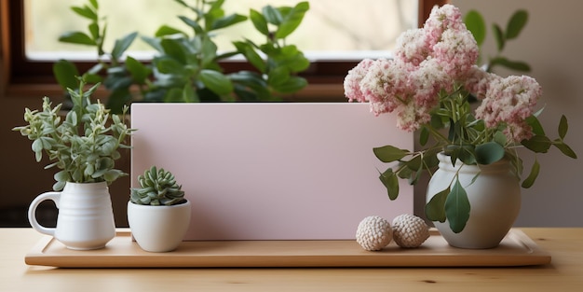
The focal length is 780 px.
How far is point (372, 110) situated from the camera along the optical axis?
1.17 meters

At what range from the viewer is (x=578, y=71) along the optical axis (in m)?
2.55

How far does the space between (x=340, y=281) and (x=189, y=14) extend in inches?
87.3

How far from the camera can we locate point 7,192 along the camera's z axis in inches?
110

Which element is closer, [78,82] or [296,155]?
[296,155]

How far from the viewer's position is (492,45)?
2561 mm

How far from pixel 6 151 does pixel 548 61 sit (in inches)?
75.0

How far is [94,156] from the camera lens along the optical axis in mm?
1122

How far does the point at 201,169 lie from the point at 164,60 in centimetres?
101

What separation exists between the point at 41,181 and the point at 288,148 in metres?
1.84

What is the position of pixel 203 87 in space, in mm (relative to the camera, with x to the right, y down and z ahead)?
(-278, -185, 2451)

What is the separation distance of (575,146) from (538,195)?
0.65ft

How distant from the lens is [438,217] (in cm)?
111

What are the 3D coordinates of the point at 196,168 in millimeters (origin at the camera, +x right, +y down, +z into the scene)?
(-148, 35, 1205)

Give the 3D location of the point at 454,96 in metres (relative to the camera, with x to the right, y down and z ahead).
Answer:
(0.24, -0.07, 1.12)

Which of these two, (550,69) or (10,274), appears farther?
(550,69)

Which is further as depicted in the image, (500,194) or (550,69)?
(550,69)

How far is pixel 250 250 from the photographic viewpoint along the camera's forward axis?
1151mm

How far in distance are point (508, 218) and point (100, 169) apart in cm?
60

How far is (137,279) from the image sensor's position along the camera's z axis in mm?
1061

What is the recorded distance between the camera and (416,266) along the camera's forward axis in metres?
1.12
